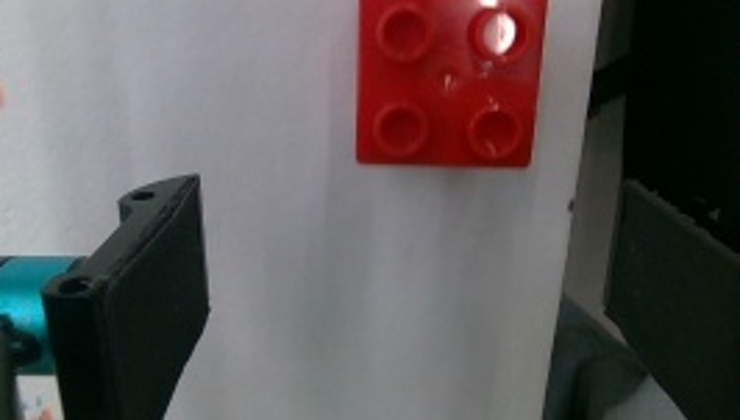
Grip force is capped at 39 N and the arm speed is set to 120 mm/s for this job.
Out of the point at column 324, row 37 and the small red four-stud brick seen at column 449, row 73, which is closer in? small red four-stud brick seen at column 449, row 73
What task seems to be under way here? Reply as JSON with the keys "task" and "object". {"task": "probably approaching to pick up or having just released", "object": "red toy brick"}
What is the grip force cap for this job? The grip force is capped at 39 N.
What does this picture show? A red toy brick lies on a pale surface, with the dark jaws of an open gripper at the left and right edges.
